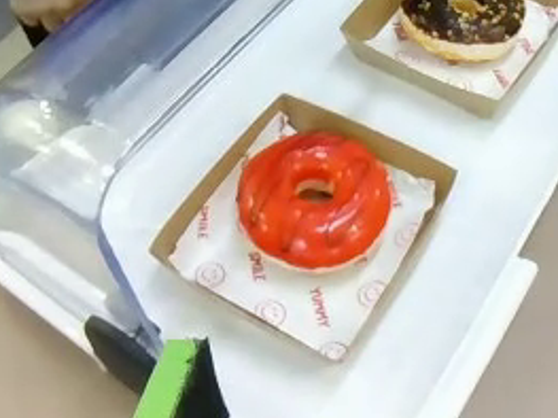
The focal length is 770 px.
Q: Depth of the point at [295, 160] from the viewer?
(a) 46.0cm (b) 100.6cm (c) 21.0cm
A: a
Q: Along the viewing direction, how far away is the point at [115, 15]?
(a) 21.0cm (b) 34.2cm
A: b
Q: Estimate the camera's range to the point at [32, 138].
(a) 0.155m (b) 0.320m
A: b
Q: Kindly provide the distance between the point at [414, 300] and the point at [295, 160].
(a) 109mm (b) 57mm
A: a
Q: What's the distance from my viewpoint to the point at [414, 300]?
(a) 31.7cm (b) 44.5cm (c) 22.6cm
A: b
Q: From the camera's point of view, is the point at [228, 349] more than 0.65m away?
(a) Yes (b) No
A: b
